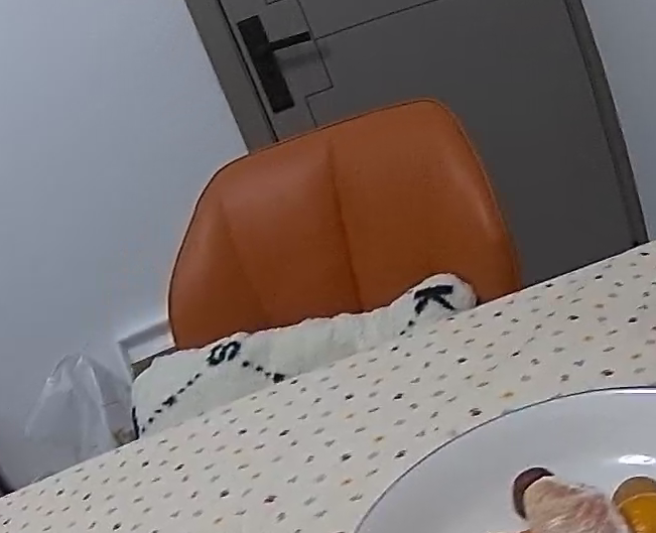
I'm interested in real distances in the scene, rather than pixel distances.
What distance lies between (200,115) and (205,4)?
0.270 m

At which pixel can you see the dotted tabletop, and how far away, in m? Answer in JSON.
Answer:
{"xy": [222, 524], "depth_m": 0.451}

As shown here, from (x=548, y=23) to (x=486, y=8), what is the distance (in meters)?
0.160

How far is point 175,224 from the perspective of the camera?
1.827 metres

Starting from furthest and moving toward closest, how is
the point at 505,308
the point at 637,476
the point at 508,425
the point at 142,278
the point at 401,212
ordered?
the point at 142,278 → the point at 401,212 → the point at 505,308 → the point at 508,425 → the point at 637,476

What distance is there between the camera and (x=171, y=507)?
1.635 feet

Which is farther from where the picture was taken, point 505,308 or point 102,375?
point 102,375

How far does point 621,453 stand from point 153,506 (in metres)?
0.332

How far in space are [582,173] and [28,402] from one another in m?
1.570

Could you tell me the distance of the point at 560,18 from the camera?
174.0 centimetres

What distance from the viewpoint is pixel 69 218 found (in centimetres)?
180.4

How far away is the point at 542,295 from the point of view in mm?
603

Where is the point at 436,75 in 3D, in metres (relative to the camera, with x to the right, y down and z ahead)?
(0.254, -0.466, 1.763)

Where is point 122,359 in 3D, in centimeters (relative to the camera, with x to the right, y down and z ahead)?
(-52.1, 22.3, 185.5)

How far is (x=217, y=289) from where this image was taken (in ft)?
3.209

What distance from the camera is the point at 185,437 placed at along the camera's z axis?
1.996ft

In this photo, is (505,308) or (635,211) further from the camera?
(635,211)

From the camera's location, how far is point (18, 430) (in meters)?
1.921
